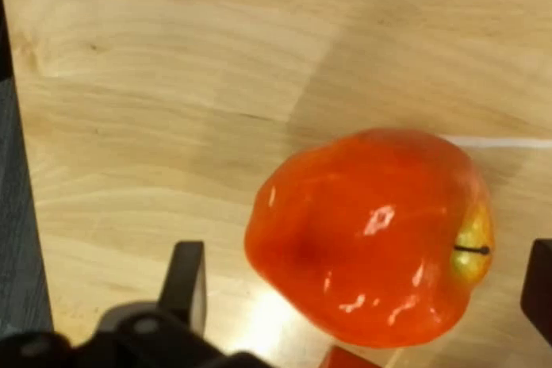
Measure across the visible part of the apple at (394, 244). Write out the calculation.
Actual size ≈ 7.3 cm
Edge pixels: (285, 299), (488, 199)
Size in pixels = sqrt((488 - 285)^2 + (299 - 199)^2) = 226 px
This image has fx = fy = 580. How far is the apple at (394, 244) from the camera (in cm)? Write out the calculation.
Depth = focal length * actual size / size in pixels = 580 * 7.3 / 226 = 18.7 cm
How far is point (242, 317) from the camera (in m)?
0.301
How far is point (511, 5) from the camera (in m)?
0.195
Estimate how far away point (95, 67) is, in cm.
24.9
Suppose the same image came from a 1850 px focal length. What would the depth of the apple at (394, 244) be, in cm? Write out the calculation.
Depth = focal length * actual size / size in pixels = 1850 * 7.3 / 226 = 59.8 cm
